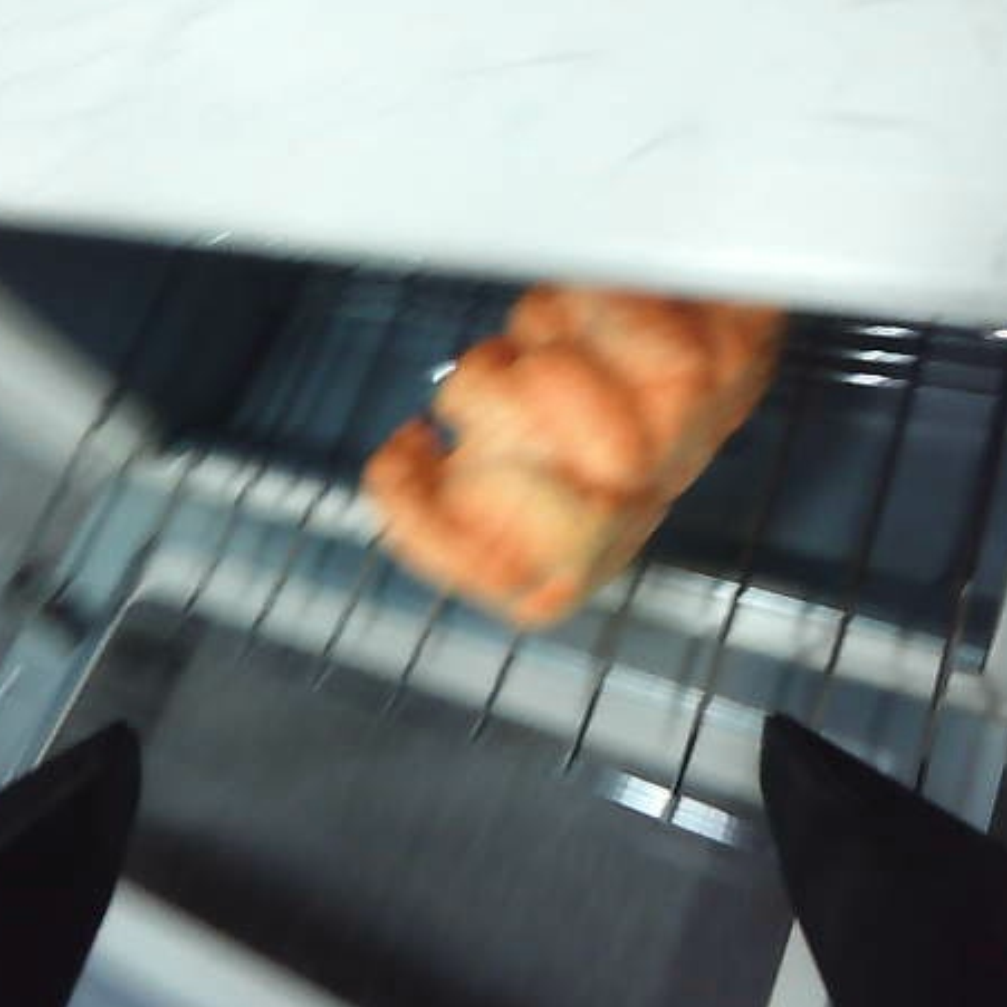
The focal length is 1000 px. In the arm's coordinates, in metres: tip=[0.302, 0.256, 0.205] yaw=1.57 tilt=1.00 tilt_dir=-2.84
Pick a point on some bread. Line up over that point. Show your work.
Bread: pixel (592, 411)
Going straight down, the gripper lands at: (730, 965)
Offset right in the image: about 0.008 m, ignoring height (the point only appears left of the landing spot because of the viewpoint)
Offset up in the image: about 0.087 m
Image right, in the arm's axes = (cos(yaw), sin(yaw)) = (cos(1.57), sin(1.57)) = (0.001, 1.000)
Image up, in the arm's axes = (-sin(yaw), cos(yaw)) = (-1.000, 0.001)
Move = offset right * image right + offset up * image up = 0.008 * (0.001, 1.000) + 0.087 * (-1.000, 0.001) = (-0.087, 0.008) m
Goal = tip + move = (0.302, 0.256) + (-0.087, 0.008) = (0.215, 0.264) m
Distance to move = sqrt((-0.087)^2 + 0.008^2) = 0.087 m
Lined up already (within 0.02 m)? 0.087 >= 0.02, so no
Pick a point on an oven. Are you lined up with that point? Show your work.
Oven: pixel (434, 825)
Going straight down, the gripper lands at: (730, 965)
Offset right in the image: about -0.080 m
Offset up in the image: about 0.041 m
Image right, in the arm's axes = (cos(yaw), sin(yaw)) = (cos(1.57), sin(1.57)) = (0.001, 1.000)
Image up, in the arm's axes = (-sin(yaw), cos(yaw)) = (-1.000, 0.001)
Move = offset right * image right + offset up * image up = -0.080 * (0.001, 1.000) + 0.041 * (-1.000, 0.001) = (-0.041, -0.080) m
Goal = tip + move = (0.302, 0.256) + (-0.041, -0.080) = (0.261, 0.176) m
Distance to move = sqrt((-0.041)^2 + (-0.080)^2) = 0.090 m
Lined up (within 0.02 m)? 0.090 >= 0.02, so no
